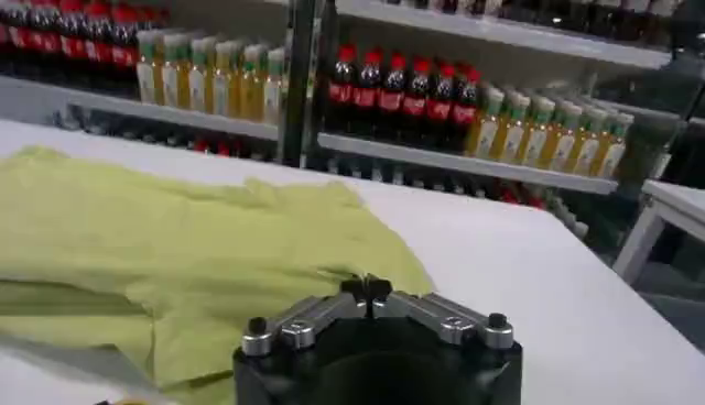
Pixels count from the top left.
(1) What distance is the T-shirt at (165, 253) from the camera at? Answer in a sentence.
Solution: The depth of the T-shirt at (165, 253) is 0.334 metres.
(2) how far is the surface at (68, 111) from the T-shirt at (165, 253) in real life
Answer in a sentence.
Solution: The estimated distance from the surface at (68, 111) to the T-shirt at (165, 253) is 1.339 metres.
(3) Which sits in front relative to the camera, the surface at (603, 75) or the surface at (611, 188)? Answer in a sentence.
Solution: Of the surface at (603, 75) and the surface at (611, 188), nearest the camera position is the surface at (611, 188).
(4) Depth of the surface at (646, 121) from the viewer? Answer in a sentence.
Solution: The surface at (646, 121) has a depth from the camera of 1.009 metres.
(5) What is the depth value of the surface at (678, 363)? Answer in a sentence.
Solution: The distance from the camera to the surface at (678, 363) comes out to 0.317 metres.
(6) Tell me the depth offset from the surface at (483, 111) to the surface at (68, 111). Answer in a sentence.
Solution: The surface at (68, 111) sits deeper in the scene than the surface at (483, 111), by 0.250 metres.
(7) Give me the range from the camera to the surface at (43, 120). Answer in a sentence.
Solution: The surface at (43, 120) lies at roughly 1.250 metres from the camera.
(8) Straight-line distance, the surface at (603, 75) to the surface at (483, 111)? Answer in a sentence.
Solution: The Euclidean distance from the surface at (603, 75) to the surface at (483, 111) measures 0.581 metres.
